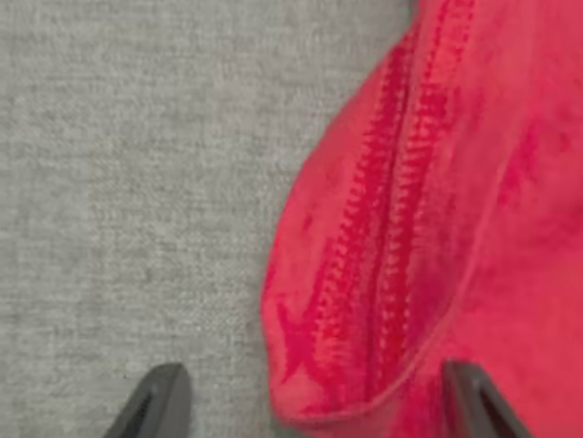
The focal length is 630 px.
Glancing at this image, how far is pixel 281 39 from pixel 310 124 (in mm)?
21

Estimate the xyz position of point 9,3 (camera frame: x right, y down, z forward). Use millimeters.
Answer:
(-56, -42, 137)

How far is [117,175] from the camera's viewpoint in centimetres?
12.0

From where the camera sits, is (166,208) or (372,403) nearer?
(372,403)

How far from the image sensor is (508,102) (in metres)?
0.115

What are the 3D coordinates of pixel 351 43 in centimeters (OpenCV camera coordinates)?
(1.3, -3.6, 14.0)

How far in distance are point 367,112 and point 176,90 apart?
37mm

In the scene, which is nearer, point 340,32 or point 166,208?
point 166,208

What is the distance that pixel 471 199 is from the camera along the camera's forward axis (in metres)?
0.110

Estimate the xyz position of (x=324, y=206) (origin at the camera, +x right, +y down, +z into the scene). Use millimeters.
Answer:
(6, -2, 116)

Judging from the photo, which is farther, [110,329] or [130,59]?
[130,59]

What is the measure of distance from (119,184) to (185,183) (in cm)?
1.2

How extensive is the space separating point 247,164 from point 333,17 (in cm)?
4.1

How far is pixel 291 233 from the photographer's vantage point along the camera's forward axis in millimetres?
114

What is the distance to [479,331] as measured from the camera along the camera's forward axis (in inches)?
4.35

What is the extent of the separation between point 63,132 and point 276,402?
64 mm

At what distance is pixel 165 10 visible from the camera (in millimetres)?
139

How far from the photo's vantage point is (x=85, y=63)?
0.430ft

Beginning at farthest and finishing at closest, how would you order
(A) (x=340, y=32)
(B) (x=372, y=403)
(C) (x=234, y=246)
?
(A) (x=340, y=32) → (C) (x=234, y=246) → (B) (x=372, y=403)

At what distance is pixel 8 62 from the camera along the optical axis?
0.426ft

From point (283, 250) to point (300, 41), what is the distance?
0.049 m

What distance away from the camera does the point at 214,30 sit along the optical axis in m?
0.138

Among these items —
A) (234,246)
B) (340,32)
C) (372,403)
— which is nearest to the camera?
(372,403)
